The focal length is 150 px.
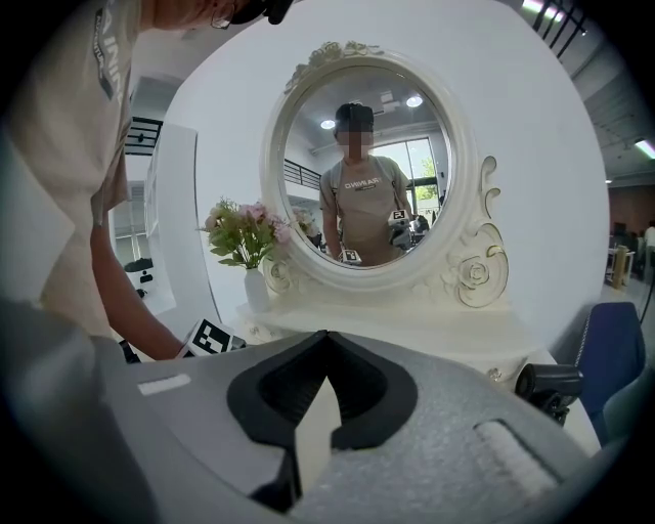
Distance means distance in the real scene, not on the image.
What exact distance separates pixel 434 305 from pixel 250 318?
0.483 metres

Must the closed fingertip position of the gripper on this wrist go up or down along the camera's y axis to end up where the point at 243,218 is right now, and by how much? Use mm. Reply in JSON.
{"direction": "up", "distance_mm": 148}

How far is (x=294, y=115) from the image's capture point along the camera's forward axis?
376mm

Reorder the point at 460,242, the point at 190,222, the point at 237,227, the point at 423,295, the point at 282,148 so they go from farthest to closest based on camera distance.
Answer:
the point at 190,222 > the point at 282,148 > the point at 237,227 > the point at 423,295 > the point at 460,242

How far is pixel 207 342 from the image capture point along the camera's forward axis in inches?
6.72

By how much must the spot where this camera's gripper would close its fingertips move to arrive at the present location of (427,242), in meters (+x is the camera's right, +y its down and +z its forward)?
(0.212, -0.085, 0.179)

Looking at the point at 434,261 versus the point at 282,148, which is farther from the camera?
the point at 282,148

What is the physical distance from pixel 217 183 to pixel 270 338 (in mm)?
749

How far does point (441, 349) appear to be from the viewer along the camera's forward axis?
200mm

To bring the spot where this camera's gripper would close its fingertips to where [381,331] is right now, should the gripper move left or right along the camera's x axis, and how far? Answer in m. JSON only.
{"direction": "right", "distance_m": 0.115}

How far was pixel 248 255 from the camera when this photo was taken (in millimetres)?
405

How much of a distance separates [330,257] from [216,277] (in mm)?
801

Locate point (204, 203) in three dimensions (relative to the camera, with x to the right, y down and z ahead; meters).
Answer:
(-0.724, -0.319, 0.742)

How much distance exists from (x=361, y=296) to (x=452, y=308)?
0.211m

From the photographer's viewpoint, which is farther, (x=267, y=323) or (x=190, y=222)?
(x=190, y=222)

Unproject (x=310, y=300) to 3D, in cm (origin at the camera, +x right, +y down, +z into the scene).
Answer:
(-5.0, 12.7, 44.8)

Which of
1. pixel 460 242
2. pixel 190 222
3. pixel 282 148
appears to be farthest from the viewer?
pixel 190 222

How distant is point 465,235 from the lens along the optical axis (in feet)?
0.786

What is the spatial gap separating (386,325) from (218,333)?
30.9cm

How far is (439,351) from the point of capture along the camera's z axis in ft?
0.650

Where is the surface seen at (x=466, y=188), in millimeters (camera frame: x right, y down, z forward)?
(259, -129, 218)

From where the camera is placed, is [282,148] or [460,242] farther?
[282,148]

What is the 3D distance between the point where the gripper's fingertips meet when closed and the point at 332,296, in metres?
0.307

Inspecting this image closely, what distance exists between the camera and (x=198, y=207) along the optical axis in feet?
2.608

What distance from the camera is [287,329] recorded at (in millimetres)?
347

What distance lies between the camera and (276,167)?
16.47 inches

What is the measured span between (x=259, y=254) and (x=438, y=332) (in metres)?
0.457
